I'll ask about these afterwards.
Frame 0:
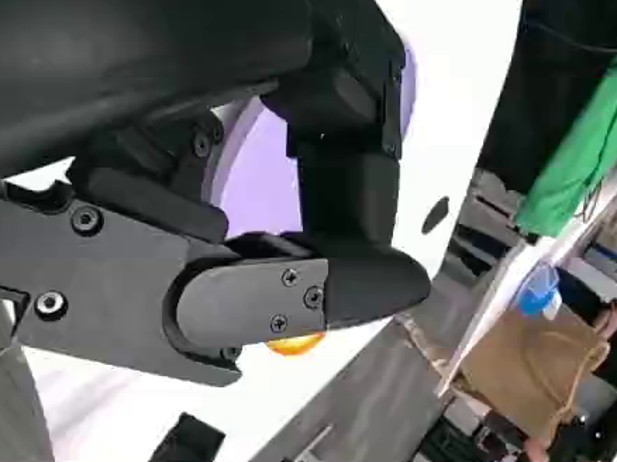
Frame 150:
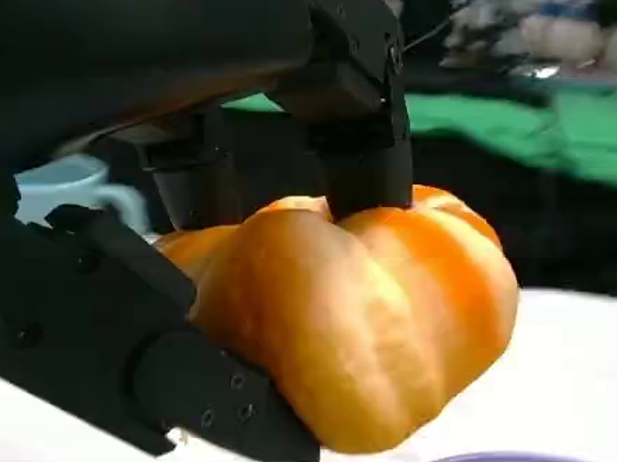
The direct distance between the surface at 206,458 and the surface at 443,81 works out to 28.9 inches.
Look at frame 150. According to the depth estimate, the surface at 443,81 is 33.7 inches from the camera.
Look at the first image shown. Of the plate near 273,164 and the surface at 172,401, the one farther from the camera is the surface at 172,401.
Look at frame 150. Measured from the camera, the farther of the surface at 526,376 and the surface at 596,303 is the surface at 596,303.
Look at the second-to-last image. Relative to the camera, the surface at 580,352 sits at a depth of 49.1 inches.
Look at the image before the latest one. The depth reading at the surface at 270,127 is 13.6 inches.
